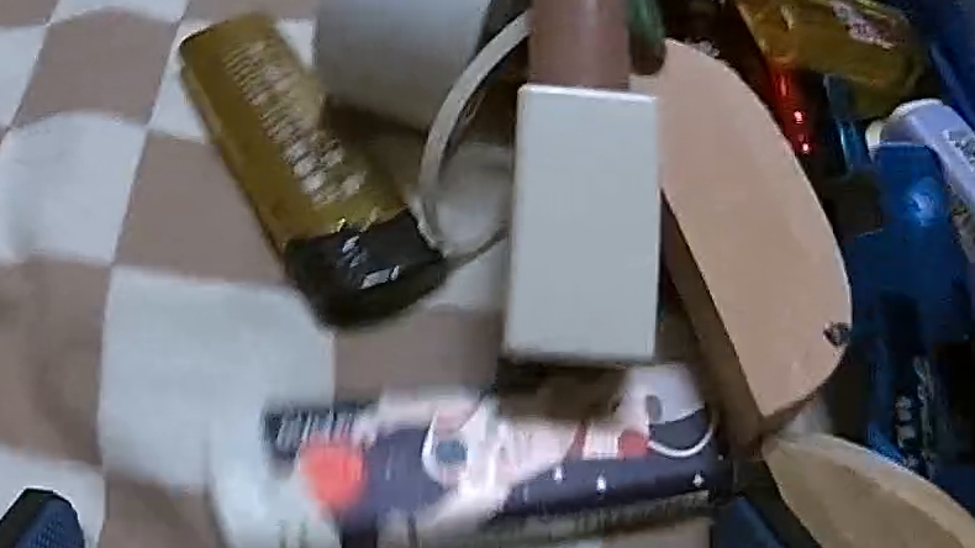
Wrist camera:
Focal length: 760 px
- Would a coin placed midway between the gold lighter and the printed tube be on the right of the printed tube in the photo?
= no
- Zoomed in at the top of this image and scrolling down, which of the printed tube or the white-and-brown lipstick comes into view first?
= the white-and-brown lipstick
- If the gold lighter and the white-and-brown lipstick were packed in a box in reverse order from how the photo shows them, which side would the white-and-brown lipstick be on, left or right?
= left
- If a banner gradually covered the image from the bottom up, which of the printed tube or the gold lighter would be hidden first?
= the printed tube
- Putting the white-and-brown lipstick into the spot the white jar currently occupies means moving it which way in the image, right or left?
= left
